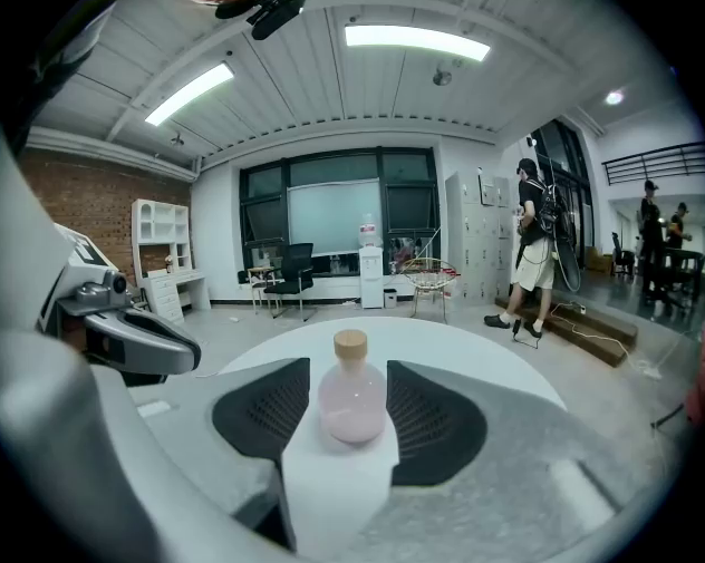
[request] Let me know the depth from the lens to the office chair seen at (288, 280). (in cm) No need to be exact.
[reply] It's 227 cm away.
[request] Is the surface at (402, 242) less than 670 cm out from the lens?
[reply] Yes
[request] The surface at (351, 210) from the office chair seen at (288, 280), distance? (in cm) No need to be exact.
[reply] It's about 152 cm.
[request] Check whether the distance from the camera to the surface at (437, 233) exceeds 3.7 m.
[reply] No
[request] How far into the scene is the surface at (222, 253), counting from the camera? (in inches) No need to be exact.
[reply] The depth is 101 in.
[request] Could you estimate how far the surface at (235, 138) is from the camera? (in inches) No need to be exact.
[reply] Around 76 in.
